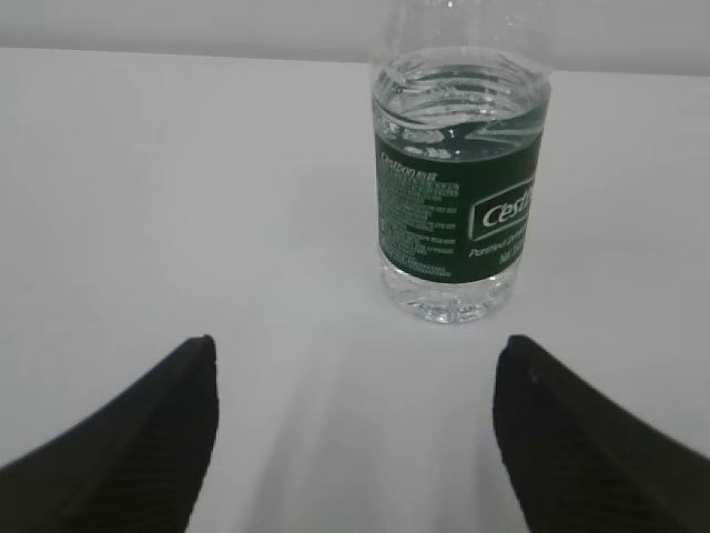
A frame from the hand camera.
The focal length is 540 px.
Q: Would you say the point at <391, 26> or the point at <392, 194> is farther from the camera? Use a full sentence.
A: Checking the point at <391, 26> against the point at <392, 194>, the farther from the camera turns out to be the point at <391, 26>.
Q: Which is nearer in depth, the point at <67, 78> or the point at <38, 315>? Use a full sentence.
A: Looking at the point at <67, 78> and the point at <38, 315>, what sits nearer the lens is the point at <38, 315>.
Q: Along the viewing direction, how far away is the point at <90, 400>? Use a full sentence.
A: The camera sees the point at <90, 400> at a depth of 8.1 inches.
Q: Where along the depth axis is the point at <91, 313>, counting from the camera? Use a full sentence.
A: The point at <91, 313> appears at a camera distance of 9.5 inches.
Q: what is distance of the point at <78, 434> to the camera
Use a full sentence.
A: Seen from the camera, the point at <78, 434> lies at a depth of 3.2 inches.
Q: In three-dimensional space, how far apart are the point at <91, 313> and the point at <38, 315>? Use a full sentence.
A: The estimated distance from the point at <38, 315> to the point at <91, 313> is 0.9 inches.
